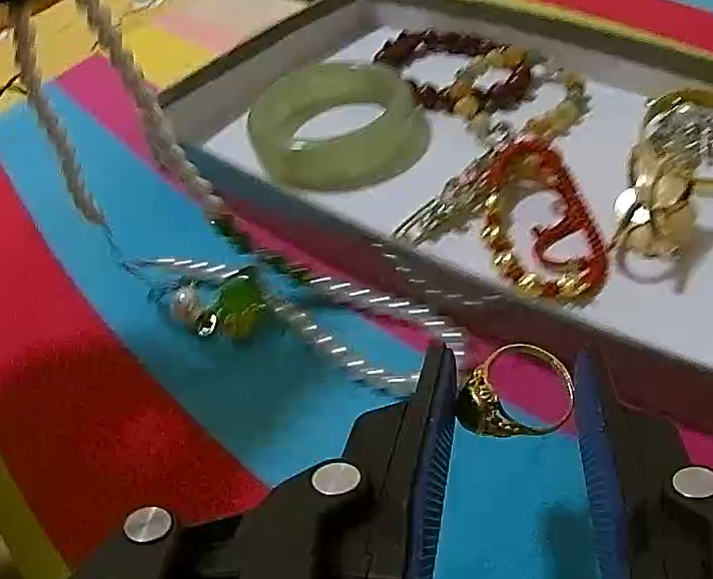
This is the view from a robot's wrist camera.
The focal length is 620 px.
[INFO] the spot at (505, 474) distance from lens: 16.7 centimeters
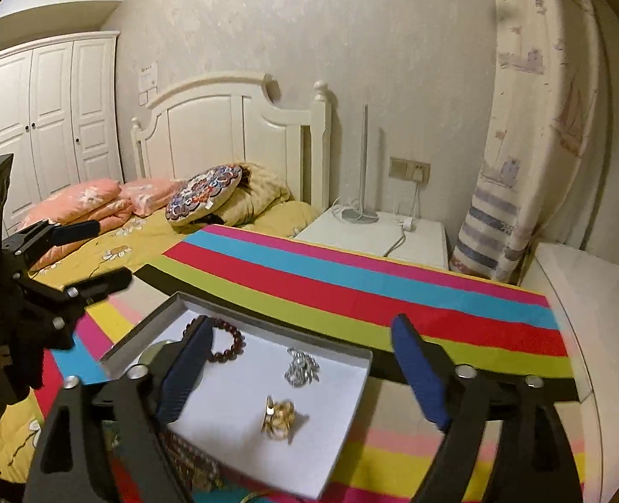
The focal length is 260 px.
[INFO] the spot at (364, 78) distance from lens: 89.5 centimeters
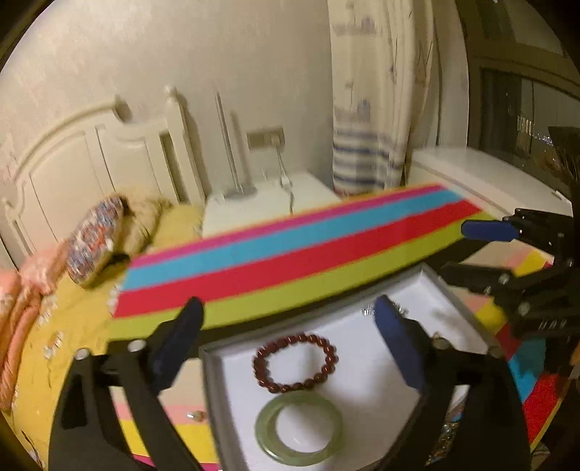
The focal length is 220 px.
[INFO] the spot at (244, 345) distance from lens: 21.5 centimeters
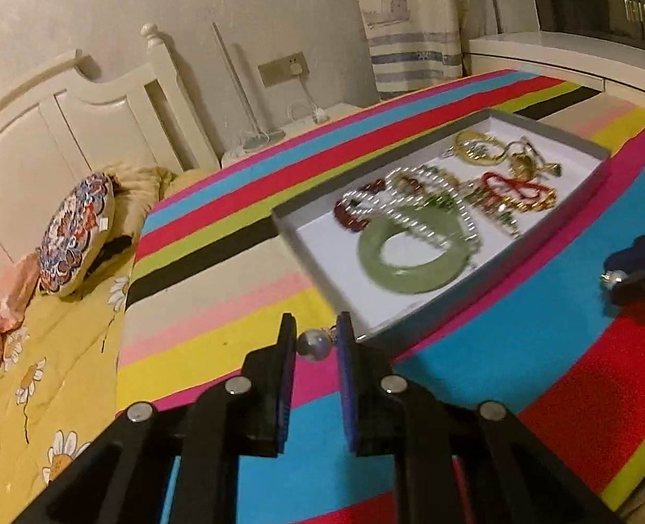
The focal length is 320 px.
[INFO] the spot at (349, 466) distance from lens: 14.0 centimeters
